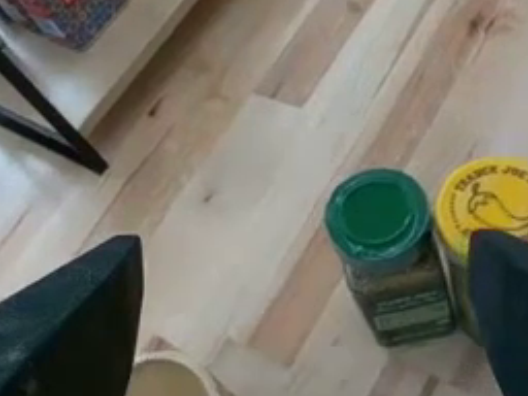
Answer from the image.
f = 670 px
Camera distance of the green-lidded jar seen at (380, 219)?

About 279 millimetres.

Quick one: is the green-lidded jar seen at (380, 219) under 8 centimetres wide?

Yes.

